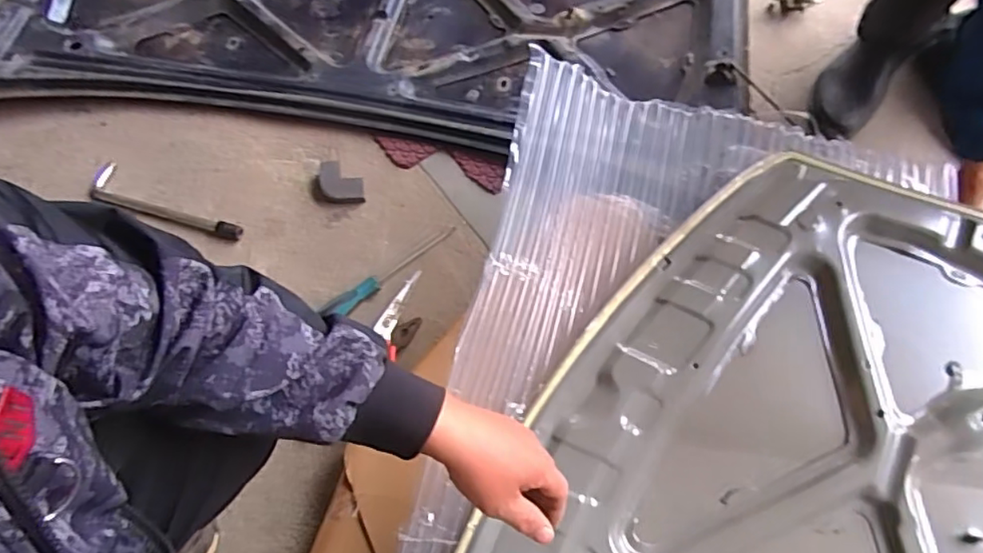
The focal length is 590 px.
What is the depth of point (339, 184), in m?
0.958
